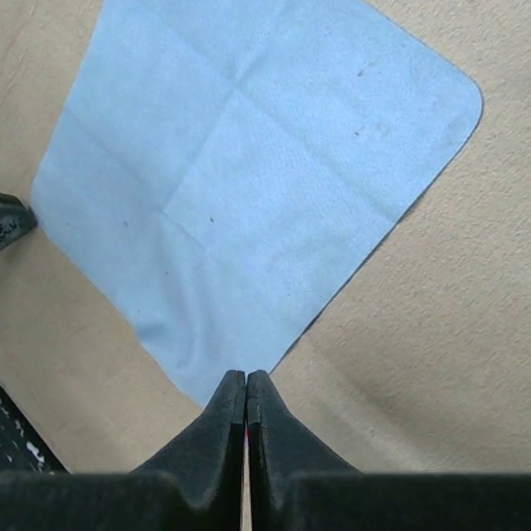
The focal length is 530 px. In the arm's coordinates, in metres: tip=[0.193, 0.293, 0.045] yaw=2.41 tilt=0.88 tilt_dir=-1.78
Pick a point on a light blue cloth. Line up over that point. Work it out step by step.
Light blue cloth: at (243, 142)
Where the gripper would land: (300, 357)
Offset right in the picture ≈ -0.020 m
Offset up in the picture ≈ 0.070 m
Picture right, in the arm's axes = (cos(yaw), sin(yaw)) = (cos(2.41), sin(2.41)) = (-0.744, 0.668)
Picture up, in the arm's axes = (-sin(yaw), cos(yaw)) = (-0.668, -0.744)
Move = offset right × picture right + offset up × picture up = -0.020 × (-0.744, 0.668) + 0.070 × (-0.668, -0.744) = (-0.032, -0.065) m
New position = tip + move = (0.193, 0.293) + (-0.032, -0.065) = (0.161, 0.228) m
Length of the move = √((-0.032)² + (-0.065)²) = 0.072 m
Lined up to begin with (within 0.02 m)? 0.072 ≥ 0.02, so no
